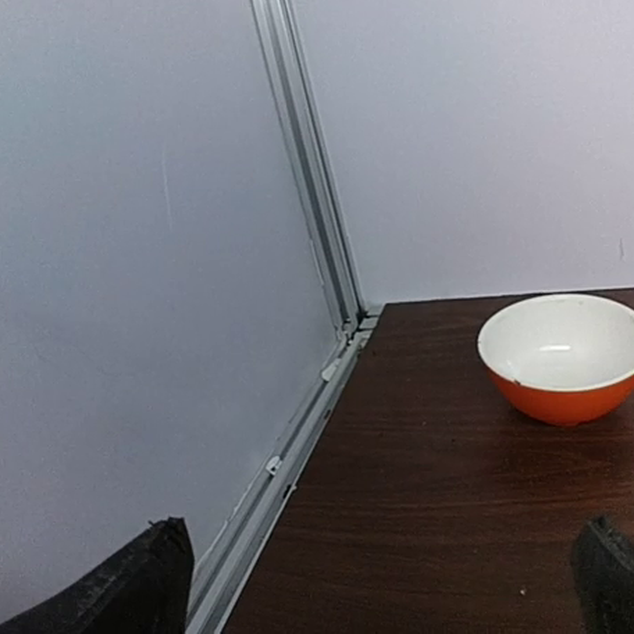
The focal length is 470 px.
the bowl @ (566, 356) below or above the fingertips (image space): Above.
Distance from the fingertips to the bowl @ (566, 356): 26.9 centimetres.
